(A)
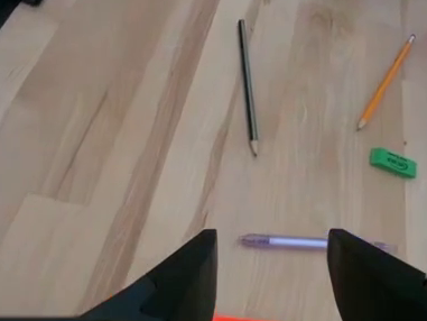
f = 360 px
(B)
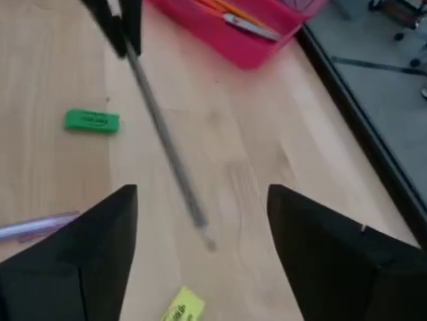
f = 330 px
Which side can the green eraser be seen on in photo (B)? left
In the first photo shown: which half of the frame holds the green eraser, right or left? right
